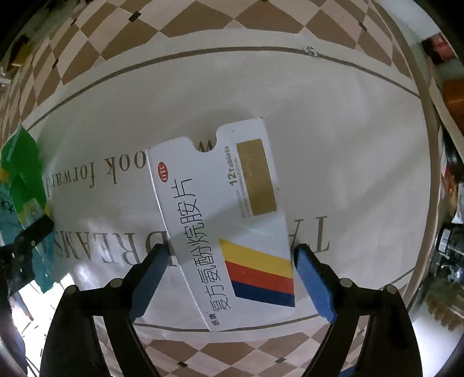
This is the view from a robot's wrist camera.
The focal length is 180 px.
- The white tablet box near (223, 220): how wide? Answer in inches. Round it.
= 3
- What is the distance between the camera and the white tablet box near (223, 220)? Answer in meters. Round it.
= 0.11
